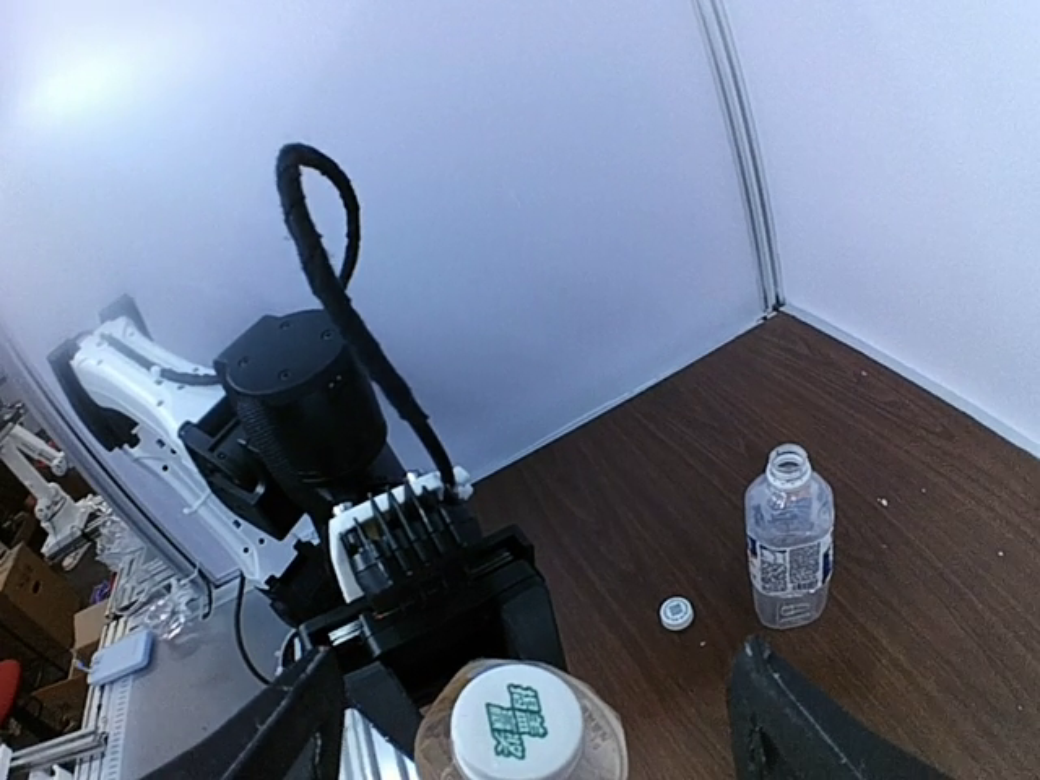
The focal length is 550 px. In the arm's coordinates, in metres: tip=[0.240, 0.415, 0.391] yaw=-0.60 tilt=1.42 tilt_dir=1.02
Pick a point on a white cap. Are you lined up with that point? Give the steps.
White cap: pixel (517, 730)
Going straight down, the gripper lands at: (565, 716)
Gap right in the picture ≈ -0.009 m
Gap up in the picture ≈ -0.003 m
Picture right, in the arm's axes = (cos(yaw), sin(yaw)) = (cos(-0.60), sin(-0.60)) = (0.825, -0.565)
Picture up, in the arm's axes = (-sin(yaw), cos(yaw)) = (0.565, 0.825)
Move = gap right × picture right + gap up × picture up = -0.009 × (0.825, -0.565) + (-0.003) × (0.565, 0.825) = (-0.009, 0.003) m
Target = tip + move = (0.240, 0.415) + (-0.009, 0.003) = (0.231, 0.418) m
Distance to move = √((-0.009)² + 0.003²) = 0.009 m
Lined up (within 0.02 m)? 0.009 < 0.02, so yes
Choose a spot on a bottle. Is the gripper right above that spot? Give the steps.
Bottle: pixel (788, 504)
Going straight down, the gripper lands at: (565, 716)
Gap right in the picture ≈ 0.111 m
Gap up in the picture ≈ 0.195 m
Picture right, in the arm's axes = (cos(yaw), sin(yaw)) = (cos(-0.60), sin(-0.60)) = (0.825, -0.565)
Picture up, in the arm's axes = (-sin(yaw), cos(yaw)) = (0.565, 0.825)
Move = gap right × picture right + gap up × picture up = 0.111 × (0.825, -0.565) + 0.195 × (0.565, 0.825) = (0.202, 0.098) m
Target = tip + move = (0.240, 0.415) + (0.202, 0.098) = (0.442, 0.513) m
Distance to move = √(0.202² + 0.098²) = 0.225 m
Lined up (within 0.02 m)? 0.225 ≥ 0.02, so no
